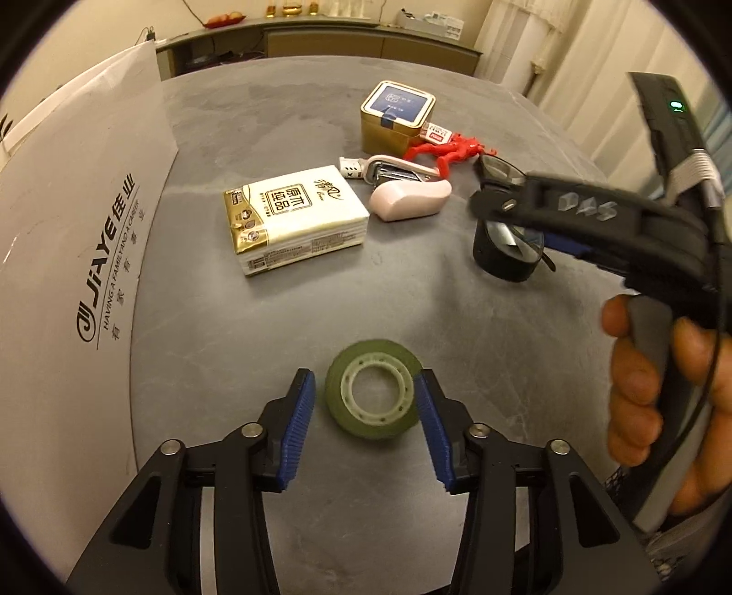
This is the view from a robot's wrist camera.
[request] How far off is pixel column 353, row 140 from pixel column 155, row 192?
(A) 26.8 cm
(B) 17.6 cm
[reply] (B)
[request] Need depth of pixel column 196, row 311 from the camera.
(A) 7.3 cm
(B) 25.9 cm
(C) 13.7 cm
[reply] (C)
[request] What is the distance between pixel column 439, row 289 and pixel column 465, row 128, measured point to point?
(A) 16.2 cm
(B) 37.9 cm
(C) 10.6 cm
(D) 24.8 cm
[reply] (D)
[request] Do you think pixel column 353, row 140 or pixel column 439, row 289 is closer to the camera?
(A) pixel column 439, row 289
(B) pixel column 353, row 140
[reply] (A)
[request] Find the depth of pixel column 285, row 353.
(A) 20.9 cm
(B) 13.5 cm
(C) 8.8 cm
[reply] (B)
